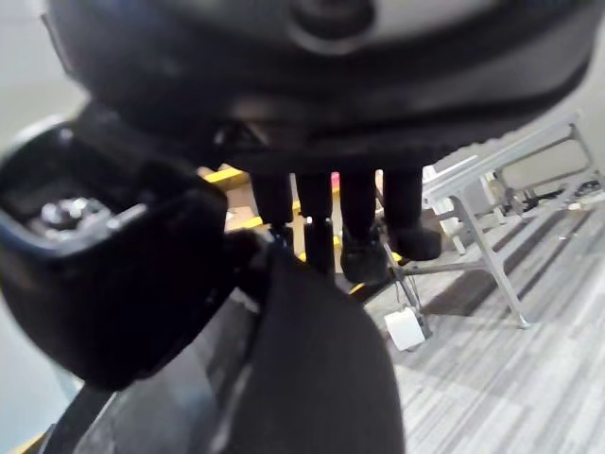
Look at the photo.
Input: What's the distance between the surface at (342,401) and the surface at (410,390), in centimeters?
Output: 123.2 centimeters.
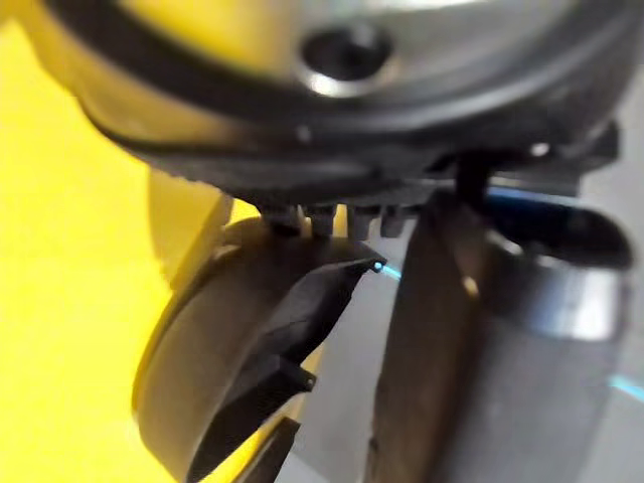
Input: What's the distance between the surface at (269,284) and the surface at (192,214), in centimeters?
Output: 3.9 centimeters.
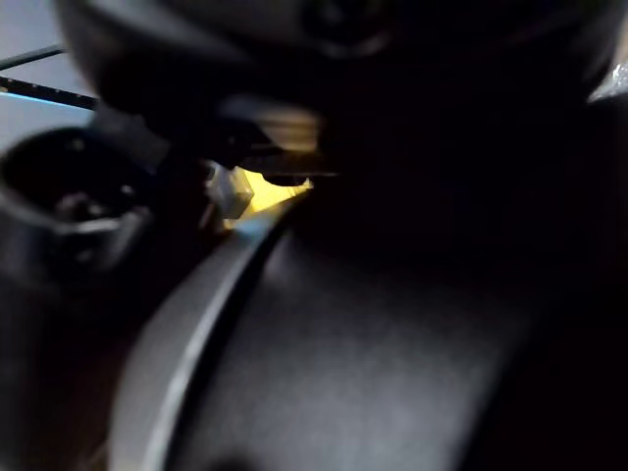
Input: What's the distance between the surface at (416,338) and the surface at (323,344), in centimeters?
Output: 1.5 centimeters.
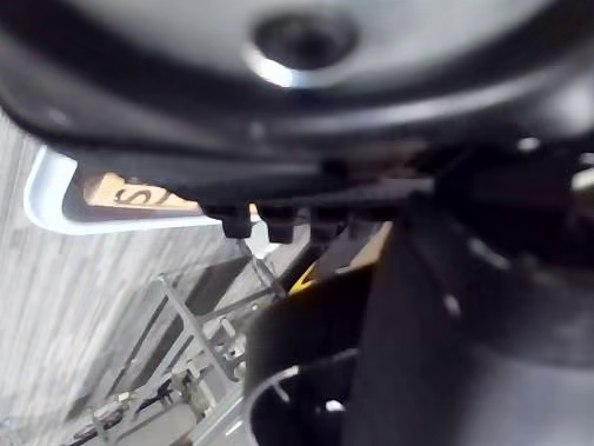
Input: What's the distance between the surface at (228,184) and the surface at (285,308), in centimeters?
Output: 8.1 centimeters.
